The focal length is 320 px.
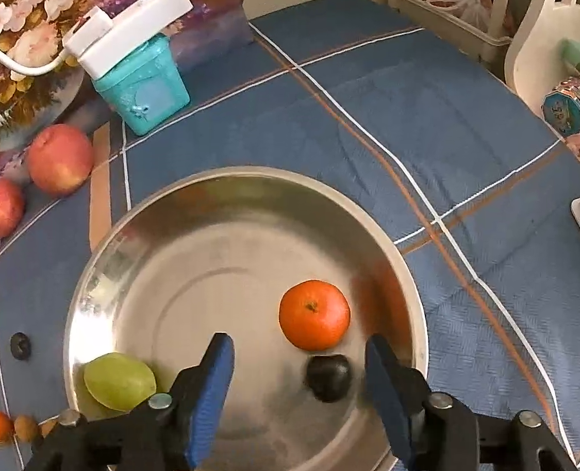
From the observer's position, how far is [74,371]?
6.52 inches

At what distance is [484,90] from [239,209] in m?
0.265

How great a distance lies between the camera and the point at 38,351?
0.675 feet

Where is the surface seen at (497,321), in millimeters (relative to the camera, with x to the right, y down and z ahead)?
(129, 51, 160)

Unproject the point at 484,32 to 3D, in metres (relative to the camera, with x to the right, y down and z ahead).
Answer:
(0.251, -0.276, 0.294)

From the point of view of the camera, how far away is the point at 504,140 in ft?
0.718

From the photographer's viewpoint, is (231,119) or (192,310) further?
(231,119)

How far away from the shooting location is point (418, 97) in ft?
0.832

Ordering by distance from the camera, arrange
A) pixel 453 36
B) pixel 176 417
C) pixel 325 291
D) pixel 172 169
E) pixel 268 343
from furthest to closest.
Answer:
pixel 453 36 → pixel 172 169 → pixel 268 343 → pixel 325 291 → pixel 176 417

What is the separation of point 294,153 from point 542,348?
0.227 meters

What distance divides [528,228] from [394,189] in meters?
0.107

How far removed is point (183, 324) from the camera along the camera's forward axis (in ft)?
0.653

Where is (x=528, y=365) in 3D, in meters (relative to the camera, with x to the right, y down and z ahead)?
(0.148, 0.077, 0.142)

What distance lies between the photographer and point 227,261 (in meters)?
0.212

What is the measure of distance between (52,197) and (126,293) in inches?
7.63

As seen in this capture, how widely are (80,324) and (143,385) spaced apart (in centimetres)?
7.0

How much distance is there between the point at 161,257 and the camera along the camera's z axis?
0.219m

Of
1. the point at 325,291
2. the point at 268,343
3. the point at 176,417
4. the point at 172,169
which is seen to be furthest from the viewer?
the point at 172,169

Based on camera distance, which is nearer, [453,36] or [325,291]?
[325,291]

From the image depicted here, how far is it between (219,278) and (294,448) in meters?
0.120

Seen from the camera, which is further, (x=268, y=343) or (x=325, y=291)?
(x=268, y=343)

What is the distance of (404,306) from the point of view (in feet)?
0.492

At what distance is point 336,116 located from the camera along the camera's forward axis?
0.254 meters
